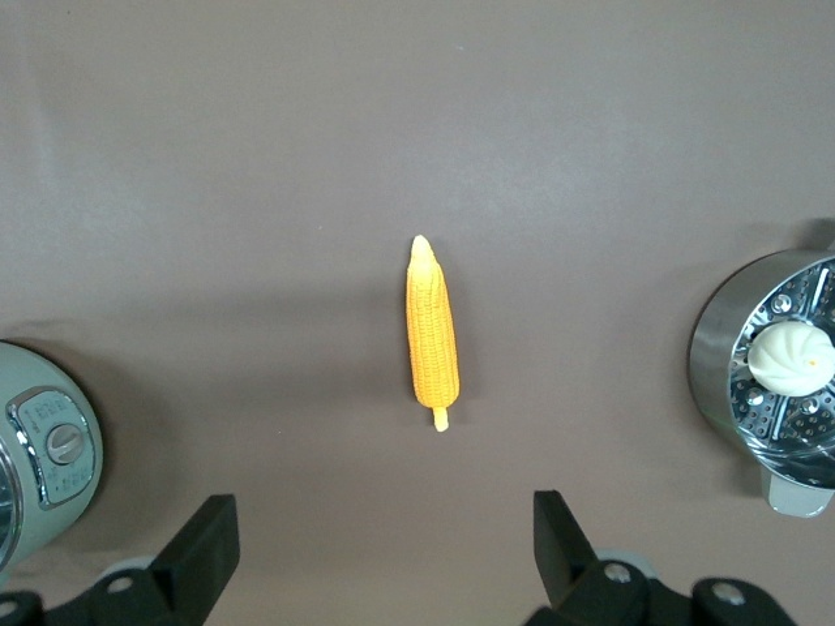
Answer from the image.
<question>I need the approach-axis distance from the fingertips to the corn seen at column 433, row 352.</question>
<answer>That'd be 353 mm.</answer>
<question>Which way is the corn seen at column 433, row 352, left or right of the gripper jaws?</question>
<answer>Looks like right.</answer>
